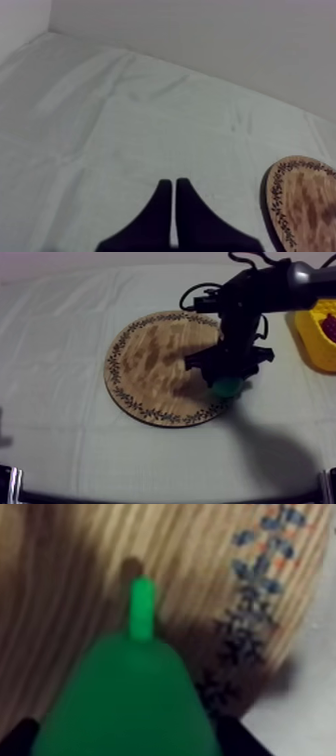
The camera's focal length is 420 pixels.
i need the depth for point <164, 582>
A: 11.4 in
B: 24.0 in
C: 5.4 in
C
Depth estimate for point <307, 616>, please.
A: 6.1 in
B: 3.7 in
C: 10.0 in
A
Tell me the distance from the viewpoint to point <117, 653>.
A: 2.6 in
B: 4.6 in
B
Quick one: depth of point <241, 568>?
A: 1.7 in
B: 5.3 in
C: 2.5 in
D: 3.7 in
B
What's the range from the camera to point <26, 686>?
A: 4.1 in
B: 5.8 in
B
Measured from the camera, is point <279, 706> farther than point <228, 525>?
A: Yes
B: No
A
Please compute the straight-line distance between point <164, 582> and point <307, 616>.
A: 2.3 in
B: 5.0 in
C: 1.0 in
A
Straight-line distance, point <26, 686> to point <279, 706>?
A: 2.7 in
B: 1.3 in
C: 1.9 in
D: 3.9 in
D
